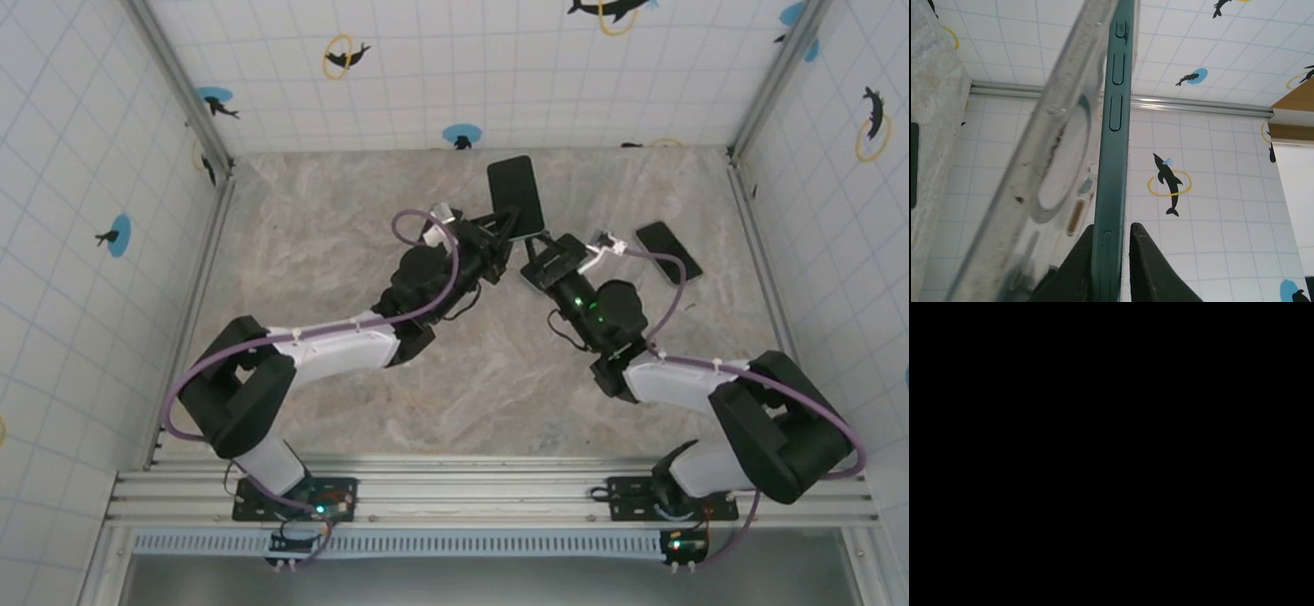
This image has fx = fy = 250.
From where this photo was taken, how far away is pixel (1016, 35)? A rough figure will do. approx. 55 cm
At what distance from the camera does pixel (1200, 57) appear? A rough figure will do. approx. 62 cm
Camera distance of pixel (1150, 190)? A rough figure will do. approx. 70 cm
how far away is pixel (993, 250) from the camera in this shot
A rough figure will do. approx. 6 cm
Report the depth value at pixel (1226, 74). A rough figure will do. approx. 68 cm
